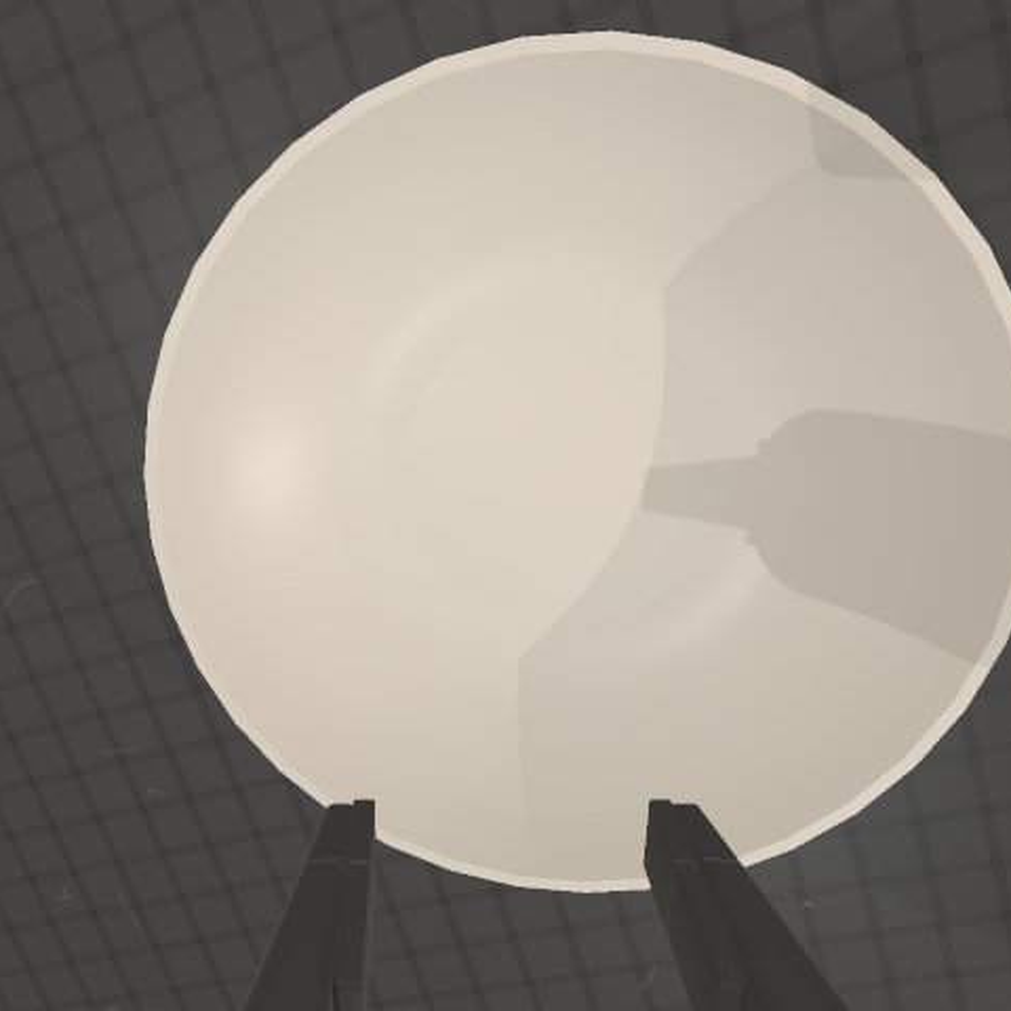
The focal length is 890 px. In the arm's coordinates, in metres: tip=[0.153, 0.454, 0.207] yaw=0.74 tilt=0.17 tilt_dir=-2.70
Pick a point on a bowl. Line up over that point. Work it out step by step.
Bowl: at (595, 458)
Where the gripper would land: (545, 511)
Offset right in the picture: about 0.012 m
Offset up in the picture: about 0.015 m
Picture right, in the arm's axes = (cos(yaw), sin(yaw)) = (cos(0.74), sin(0.74)) = (0.738, 0.674)
Picture up, in the arm's axes = (-sin(yaw), cos(yaw)) = (-0.674, 0.738)
Move = offset right * picture right + offset up * picture up = 0.012 * (0.738, 0.674) + 0.015 * (-0.674, 0.738) = (-0.001, 0.019) m
New position = tip + move = (0.153, 0.454) + (-0.001, 0.019) = (0.152, 0.473) m
Distance to move = sqrt((-0.001)^2 + 0.019^2) = 0.019 m
Lined up to begin with (within 0.02 m)? 0.019 < 0.02, so yes
